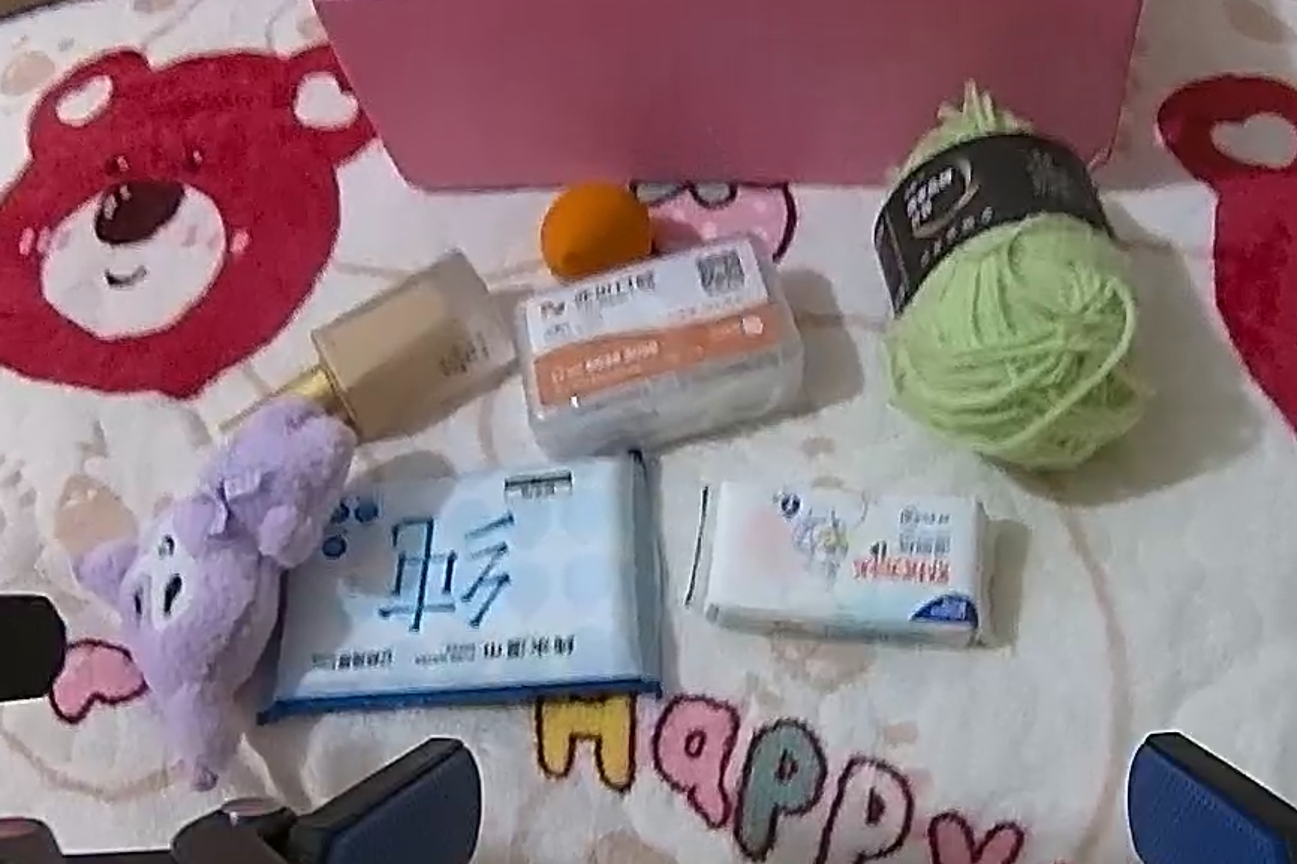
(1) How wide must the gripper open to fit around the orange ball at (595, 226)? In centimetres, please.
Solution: 3.7 centimetres or so.
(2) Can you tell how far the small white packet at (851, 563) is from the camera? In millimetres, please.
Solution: The camera is 309 millimetres from the small white packet at (851, 563).
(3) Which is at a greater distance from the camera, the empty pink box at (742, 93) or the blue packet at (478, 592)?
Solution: The empty pink box.
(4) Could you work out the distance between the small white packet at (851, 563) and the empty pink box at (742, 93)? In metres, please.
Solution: Approximately 0.166 metres.
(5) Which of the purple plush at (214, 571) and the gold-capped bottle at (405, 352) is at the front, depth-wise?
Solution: That would be the purple plush.
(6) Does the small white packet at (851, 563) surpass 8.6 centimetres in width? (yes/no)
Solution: No
